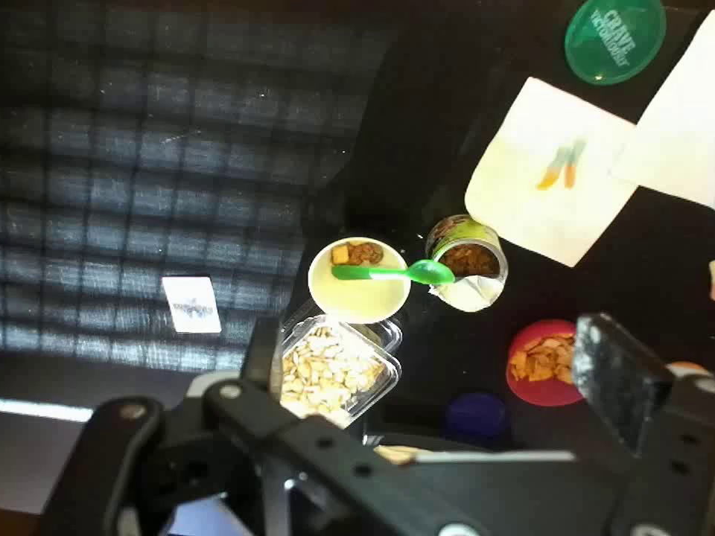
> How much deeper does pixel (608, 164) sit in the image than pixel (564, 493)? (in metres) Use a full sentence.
Pixel (608, 164) is farther from the camera than pixel (564, 493) by 0.506 m.
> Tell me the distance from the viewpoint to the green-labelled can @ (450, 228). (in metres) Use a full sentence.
The depth of the green-labelled can @ (450, 228) is 0.632 m.
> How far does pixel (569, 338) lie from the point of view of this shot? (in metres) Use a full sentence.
Pixel (569, 338) lies at roughly 0.683 m from the camera.
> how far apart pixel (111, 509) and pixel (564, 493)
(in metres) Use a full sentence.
The real-world distance between pixel (111, 509) and pixel (564, 493) is approximately 0.071 m.
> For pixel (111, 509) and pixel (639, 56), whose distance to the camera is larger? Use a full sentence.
Comparing pixel (111, 509) with pixel (639, 56), the object at greater depth is pixel (639, 56).
